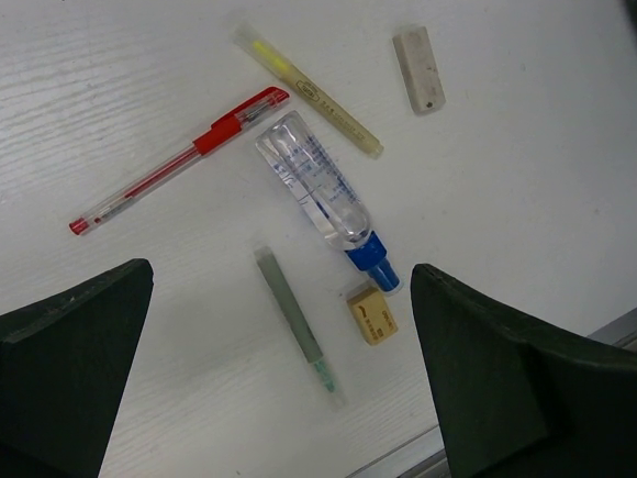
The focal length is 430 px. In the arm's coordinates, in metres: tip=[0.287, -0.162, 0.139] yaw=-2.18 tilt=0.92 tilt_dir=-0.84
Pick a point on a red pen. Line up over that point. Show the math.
Red pen: pixel (253, 110)
Spot straight below the gripper: (229, 249)
Error right in the image ≈ 0.012 m
Error up in the image ≈ 0.084 m
Image right, in the arm's axes = (cos(yaw), sin(yaw)) = (cos(-2.18), sin(-2.18)) = (-0.572, -0.820)
Image up, in the arm's axes = (-sin(yaw), cos(yaw)) = (0.820, -0.572)
Move = error right * image right + error up * image up = 0.012 * (-0.572, -0.820) + 0.084 * (0.820, -0.572) = (0.062, -0.058) m
Goal = tip + move = (0.287, -0.162) + (0.062, -0.058) = (0.349, -0.220) m
Distance to move = sqrt(0.062^2 + (-0.058)^2) = 0.085 m
Lined up already (within 0.02 m)? 0.085 >= 0.02, so no
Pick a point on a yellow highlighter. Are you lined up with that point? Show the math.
Yellow highlighter: pixel (246, 37)
Spot straight below the gripper: (229, 249)
Error right in the image ≈ 0.008 m
Error up in the image ≈ 0.130 m
Image right, in the arm's axes = (cos(yaw), sin(yaw)) = (cos(-2.18), sin(-2.18)) = (-0.572, -0.820)
Image up, in the arm's axes = (-sin(yaw), cos(yaw)) = (0.820, -0.572)
Move = error right * image right + error up * image up = 0.008 * (-0.572, -0.820) + 0.130 * (0.820, -0.572) = (0.102, -0.081) m
Goal = tip + move = (0.287, -0.162) + (0.102, -0.081) = (0.389, -0.243) m
Distance to move = sqrt(0.102^2 + (-0.081)^2) = 0.130 m
Lined up (within 0.02 m)? 0.130 >= 0.02, so no
